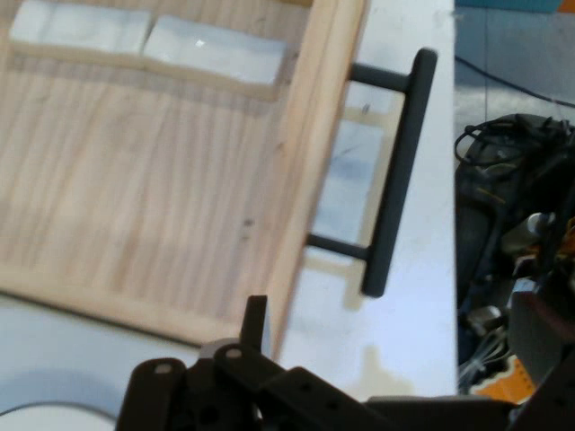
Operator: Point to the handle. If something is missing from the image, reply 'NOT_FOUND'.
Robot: x=395, y=180
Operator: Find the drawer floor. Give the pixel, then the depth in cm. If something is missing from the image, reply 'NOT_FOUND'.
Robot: x=136, y=180, 41.7 centimetres
